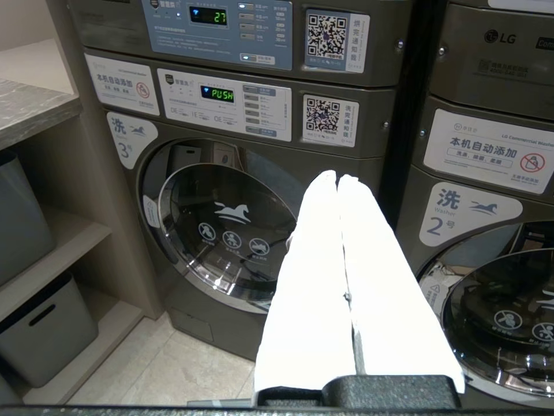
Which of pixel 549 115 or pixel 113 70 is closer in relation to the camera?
pixel 549 115

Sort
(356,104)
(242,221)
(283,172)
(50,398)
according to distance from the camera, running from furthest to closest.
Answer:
1. (50,398)
2. (242,221)
3. (283,172)
4. (356,104)

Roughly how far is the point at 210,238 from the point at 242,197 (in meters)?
0.196

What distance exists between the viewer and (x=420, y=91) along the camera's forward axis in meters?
0.623

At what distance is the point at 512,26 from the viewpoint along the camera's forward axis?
473 mm

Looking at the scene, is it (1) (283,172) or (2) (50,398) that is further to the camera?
(2) (50,398)

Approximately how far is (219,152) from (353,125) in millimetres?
307

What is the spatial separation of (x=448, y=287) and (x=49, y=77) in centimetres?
110.9

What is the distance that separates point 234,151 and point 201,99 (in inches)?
4.77

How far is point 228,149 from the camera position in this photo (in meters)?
0.807

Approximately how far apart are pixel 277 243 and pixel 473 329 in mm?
490

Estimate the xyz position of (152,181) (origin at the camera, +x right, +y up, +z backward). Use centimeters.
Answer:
(-31.4, 6.7, -98.0)

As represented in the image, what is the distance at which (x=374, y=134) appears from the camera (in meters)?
0.670

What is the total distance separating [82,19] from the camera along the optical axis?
761mm

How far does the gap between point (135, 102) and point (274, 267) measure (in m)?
0.504

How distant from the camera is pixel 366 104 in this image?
25.04 inches

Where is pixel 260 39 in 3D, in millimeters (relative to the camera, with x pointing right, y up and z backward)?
(-27, 280, -632)

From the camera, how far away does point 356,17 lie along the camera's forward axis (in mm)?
560

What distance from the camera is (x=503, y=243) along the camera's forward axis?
26.17 inches

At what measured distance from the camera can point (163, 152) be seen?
0.893 metres

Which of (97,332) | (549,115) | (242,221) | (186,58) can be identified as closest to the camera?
(549,115)

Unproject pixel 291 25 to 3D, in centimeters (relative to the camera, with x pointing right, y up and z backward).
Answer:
(2.3, 28.9, -60.1)

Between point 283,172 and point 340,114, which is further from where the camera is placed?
point 283,172
